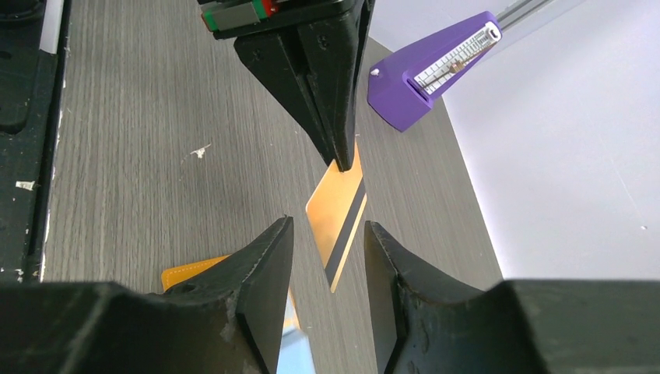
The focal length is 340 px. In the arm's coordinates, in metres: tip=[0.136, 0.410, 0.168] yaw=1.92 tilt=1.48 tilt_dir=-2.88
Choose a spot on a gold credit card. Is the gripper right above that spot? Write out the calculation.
Gold credit card: pixel (338, 200)
Spot straight below the gripper: (320, 228)
Gap right in the image ≈ 0.017 m
Gap up in the image ≈ 0.024 m
Image right, in the arm's axes = (cos(yaw), sin(yaw)) = (cos(1.92), sin(1.92)) = (-0.342, 0.940)
Image up, in the arm's axes = (-sin(yaw), cos(yaw)) = (-0.940, -0.342)
Move = gap right × image right + gap up × image up = 0.017 × (-0.342, 0.940) + 0.024 × (-0.940, -0.342) = (-0.028, 0.008) m
New position = tip + move = (0.136, 0.410) + (-0.028, 0.008) = (0.108, 0.418) m
Length of the move = √((-0.028)² + 0.008²) = 0.029 m
Lined up (within 0.02 m)? 0.029 ≥ 0.02, so no
